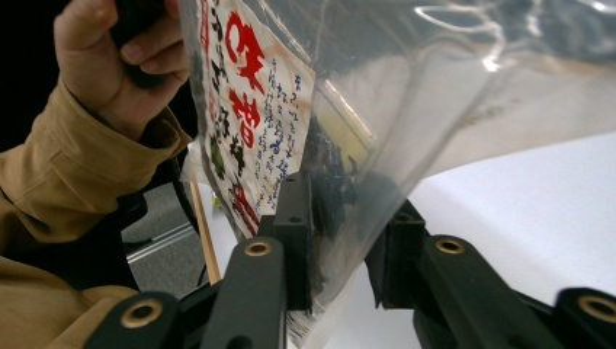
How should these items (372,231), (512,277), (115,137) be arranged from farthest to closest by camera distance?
1. (115,137)
2. (512,277)
3. (372,231)

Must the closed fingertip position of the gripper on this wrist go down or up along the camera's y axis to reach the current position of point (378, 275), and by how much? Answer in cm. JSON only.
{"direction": "down", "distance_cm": 2.0}

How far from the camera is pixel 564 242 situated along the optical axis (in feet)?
0.821

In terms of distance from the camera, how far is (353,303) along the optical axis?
25.8 centimetres

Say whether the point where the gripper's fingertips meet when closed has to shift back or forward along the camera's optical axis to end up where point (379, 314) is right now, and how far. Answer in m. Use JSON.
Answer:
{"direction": "forward", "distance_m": 0.132}

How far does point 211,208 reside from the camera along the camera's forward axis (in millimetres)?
403

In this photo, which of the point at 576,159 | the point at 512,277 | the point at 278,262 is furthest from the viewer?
the point at 576,159

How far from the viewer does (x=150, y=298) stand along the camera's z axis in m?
0.057

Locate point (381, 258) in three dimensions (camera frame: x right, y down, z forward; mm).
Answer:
(19, 21, 80)

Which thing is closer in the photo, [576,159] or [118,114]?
[118,114]

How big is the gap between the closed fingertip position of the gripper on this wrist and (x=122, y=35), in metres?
0.200

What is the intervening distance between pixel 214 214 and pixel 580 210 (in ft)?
1.217

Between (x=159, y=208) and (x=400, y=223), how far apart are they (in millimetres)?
1748

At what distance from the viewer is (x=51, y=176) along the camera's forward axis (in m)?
0.299

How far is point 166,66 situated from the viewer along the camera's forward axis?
238mm

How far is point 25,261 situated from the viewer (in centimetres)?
35.0

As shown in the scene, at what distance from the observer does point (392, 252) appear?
77 mm

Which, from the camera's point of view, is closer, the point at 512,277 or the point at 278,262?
the point at 278,262

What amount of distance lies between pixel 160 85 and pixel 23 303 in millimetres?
232

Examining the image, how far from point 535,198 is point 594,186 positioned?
5.0cm

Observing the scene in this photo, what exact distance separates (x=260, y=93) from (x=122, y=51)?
0.481 ft

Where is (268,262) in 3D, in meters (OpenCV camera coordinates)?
(-0.008, 0.018, 0.064)

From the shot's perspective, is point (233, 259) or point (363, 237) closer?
point (233, 259)

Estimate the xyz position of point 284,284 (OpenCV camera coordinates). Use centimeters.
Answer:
(-0.4, 2.1, 6.0)

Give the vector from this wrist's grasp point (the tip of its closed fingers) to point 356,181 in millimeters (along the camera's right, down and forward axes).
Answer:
(5, -5, -22)

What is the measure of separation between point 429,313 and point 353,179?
0.039 metres

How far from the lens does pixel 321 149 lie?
0.343ft
